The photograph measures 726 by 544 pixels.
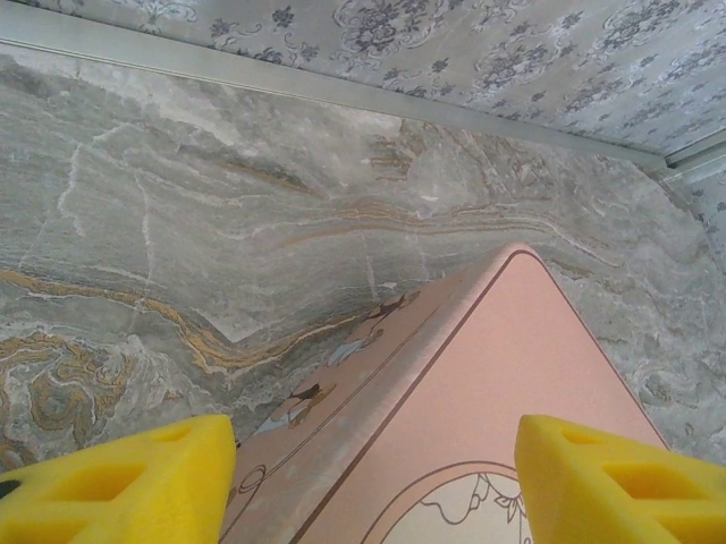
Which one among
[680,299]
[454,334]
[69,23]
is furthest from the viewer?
[680,299]

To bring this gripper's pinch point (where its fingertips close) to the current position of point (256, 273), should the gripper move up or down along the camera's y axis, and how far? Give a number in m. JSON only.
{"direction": "up", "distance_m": 0.035}

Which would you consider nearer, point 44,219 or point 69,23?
point 44,219

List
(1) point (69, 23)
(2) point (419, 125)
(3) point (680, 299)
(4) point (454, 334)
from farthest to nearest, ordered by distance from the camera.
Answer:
(3) point (680, 299), (2) point (419, 125), (1) point (69, 23), (4) point (454, 334)

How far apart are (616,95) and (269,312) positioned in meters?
0.382

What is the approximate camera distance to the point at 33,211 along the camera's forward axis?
0.156 metres

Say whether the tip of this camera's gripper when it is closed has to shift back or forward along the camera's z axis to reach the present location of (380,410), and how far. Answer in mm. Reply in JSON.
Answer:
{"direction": "forward", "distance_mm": 21}

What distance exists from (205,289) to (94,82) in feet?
0.318

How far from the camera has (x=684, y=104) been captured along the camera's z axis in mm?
456

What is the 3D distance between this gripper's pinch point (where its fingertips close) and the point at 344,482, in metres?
0.016

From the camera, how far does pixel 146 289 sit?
17.0cm

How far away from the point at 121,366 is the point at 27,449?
0.035 metres

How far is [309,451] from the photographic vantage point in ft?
0.384

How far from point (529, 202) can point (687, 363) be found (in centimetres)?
23.9

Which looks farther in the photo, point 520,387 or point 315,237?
point 315,237

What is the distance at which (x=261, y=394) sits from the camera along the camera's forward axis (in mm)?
183

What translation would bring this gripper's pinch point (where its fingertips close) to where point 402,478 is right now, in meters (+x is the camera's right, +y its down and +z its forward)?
(0.007, 0.016, 0.016)

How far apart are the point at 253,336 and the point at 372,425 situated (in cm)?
9.3

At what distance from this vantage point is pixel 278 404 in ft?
0.611

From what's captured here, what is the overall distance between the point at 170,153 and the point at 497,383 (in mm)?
161

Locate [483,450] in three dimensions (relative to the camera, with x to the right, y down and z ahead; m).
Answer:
(0.033, 0.051, 0.126)

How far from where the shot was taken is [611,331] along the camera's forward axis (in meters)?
0.355

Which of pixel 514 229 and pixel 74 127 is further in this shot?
pixel 514 229

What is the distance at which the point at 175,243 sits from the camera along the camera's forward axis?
0.181 meters

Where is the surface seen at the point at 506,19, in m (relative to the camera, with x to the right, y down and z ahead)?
(0.084, -0.155, 0.270)

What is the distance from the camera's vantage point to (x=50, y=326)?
0.149 meters

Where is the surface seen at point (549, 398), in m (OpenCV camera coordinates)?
(0.061, 0.042, 0.149)
